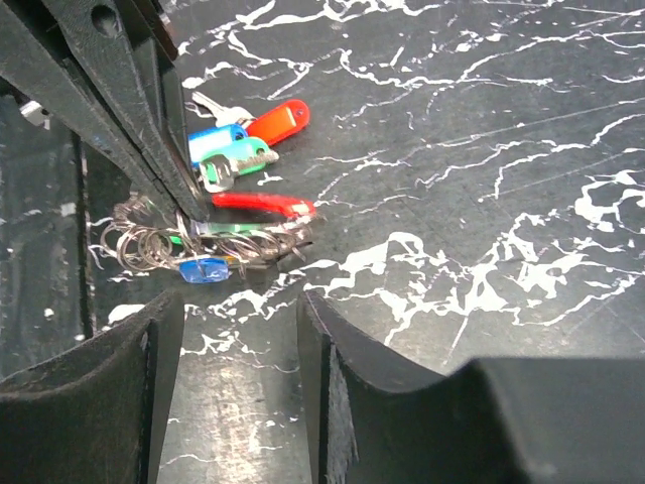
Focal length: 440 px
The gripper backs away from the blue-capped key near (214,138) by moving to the right.
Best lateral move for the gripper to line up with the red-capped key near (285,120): right.
